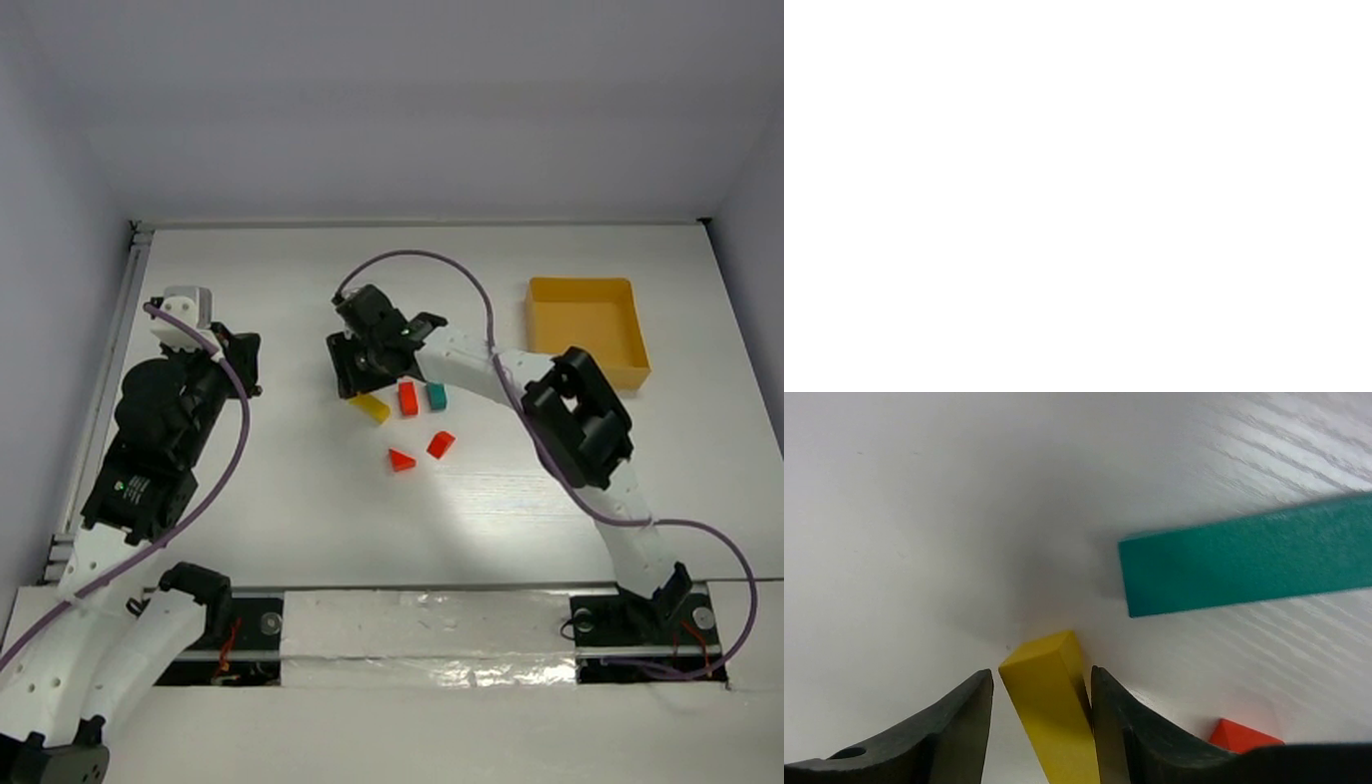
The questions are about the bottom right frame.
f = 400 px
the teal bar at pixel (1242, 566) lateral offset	right: 6 cm
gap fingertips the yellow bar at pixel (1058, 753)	3 cm
